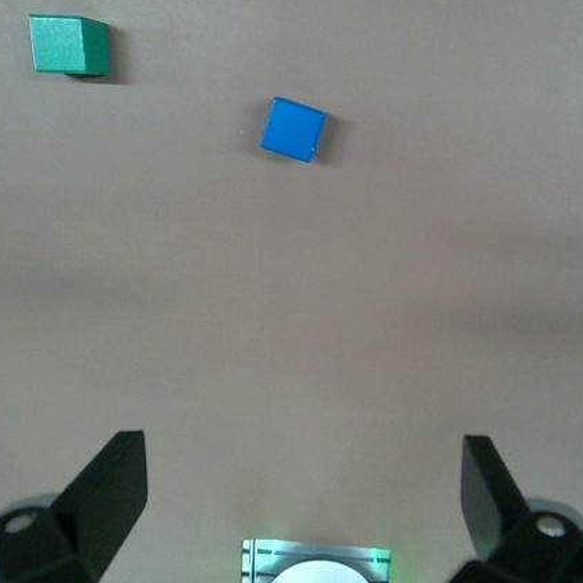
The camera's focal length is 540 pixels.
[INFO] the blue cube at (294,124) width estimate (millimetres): 50
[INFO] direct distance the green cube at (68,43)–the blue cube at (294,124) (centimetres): 22
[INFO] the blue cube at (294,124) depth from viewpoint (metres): 0.51
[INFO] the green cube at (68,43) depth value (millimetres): 484
